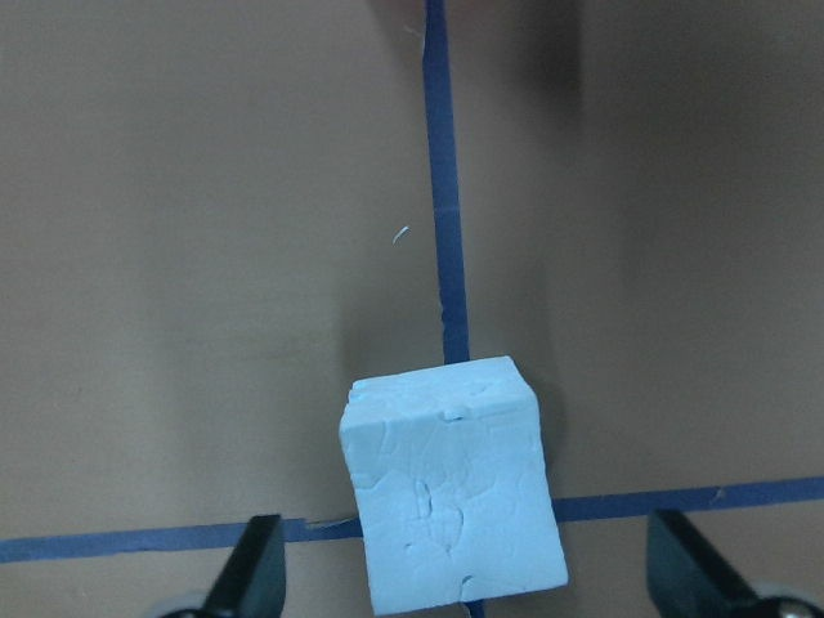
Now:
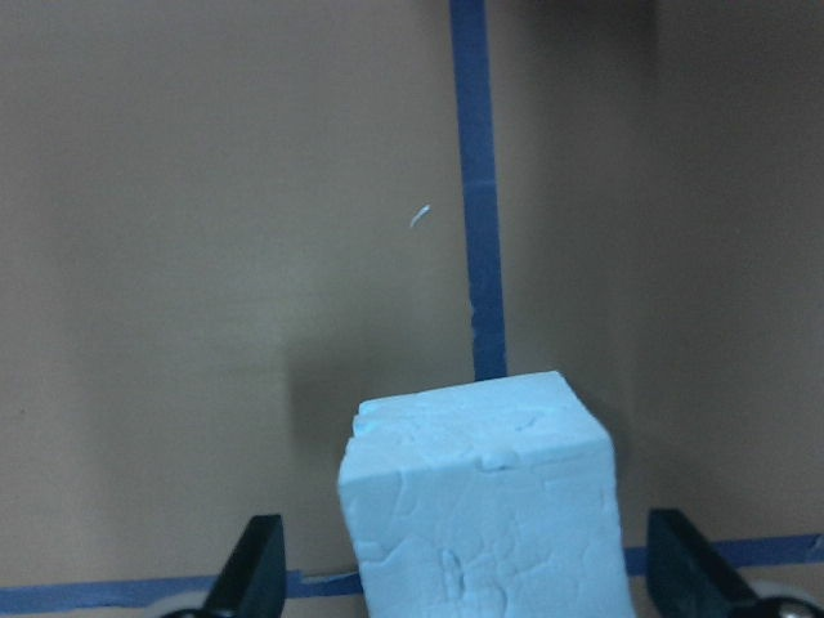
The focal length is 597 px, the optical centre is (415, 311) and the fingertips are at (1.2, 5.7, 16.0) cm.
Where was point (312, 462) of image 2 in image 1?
[317, 430]
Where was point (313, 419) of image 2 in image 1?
[318, 395]
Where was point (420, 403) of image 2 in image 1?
[401, 380]
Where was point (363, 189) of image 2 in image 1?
[357, 213]
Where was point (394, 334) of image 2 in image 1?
[381, 327]
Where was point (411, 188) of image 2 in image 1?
[393, 212]
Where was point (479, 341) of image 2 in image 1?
[447, 333]
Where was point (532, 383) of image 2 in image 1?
[487, 364]
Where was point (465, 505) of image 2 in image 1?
[432, 446]
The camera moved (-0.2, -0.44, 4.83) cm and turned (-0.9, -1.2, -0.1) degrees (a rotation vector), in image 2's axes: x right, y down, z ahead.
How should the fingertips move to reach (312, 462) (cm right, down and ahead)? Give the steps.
In image 1: (317, 430)
Lens distortion: small
Without the rotation = (317, 430) rotated by (0.9, 1.2, 0.1) degrees = (330, 420)
Disparity in y = 420 - 462 = -42 px
Pixels from centre = 420 - 311 = 109 px
Depth = (focal length · move down - pixels from centre · move ahead) / disparity = (597 · (-0.44) - 109 · 4.83) / (-42) = (-262.68 - 526.47) / (-42) = -789.15 / (-42) = 18.8 cm
Right of the camera = (x - centre x) · depth / focal length = (312 - 415) · 18.8 / 597 = -3.2 cm
Down from the camera = (y - centre y) · depth / focal length = (462 - 311) · 18.8 / 597 = 4.8 cm
From the fingertips = (right, down, depth) - fingertips = (-3.2, 4.8, 18.8) - (1.2, 5.7, 16.0) = (-4.4, -0.9, 2.8) cm
Between the fingers? no
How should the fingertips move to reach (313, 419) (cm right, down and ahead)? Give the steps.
In image 1: (318, 395)
Lens distortion: small
Without the rotation = (318, 395) rotated by (0.9, 1.2, 0.1) degrees = (331, 385)
Disparity in y = 385 - 419 = -34 px
Pixels from centre = 385 - 311 = 74 px
Depth = (focal length · move down - pixels from centre · move ahead) / disparity = (597 · (-0.44) - 74 · 4.83) / (-34) = (-262.68 - 357.42) / (-34) = -620.1 / (-34) = 18.2 cm
Right of the camera = (x - centre x) · depth / focal length = (313 - 415) · 18.2 / 597 = -3.1 cm
Down from the camera = (y - centre y) · depth / focal length = (419 - 311) · 18.2 / 597 = 3.3 cm
From the fingertips = (right, down, depth) - fingertips = (-3.1, 3.3, 18.2) - (1.2, 5.7, 16.0) = (-4.3, -2.4, 2.2) cm
Between the fingers? no
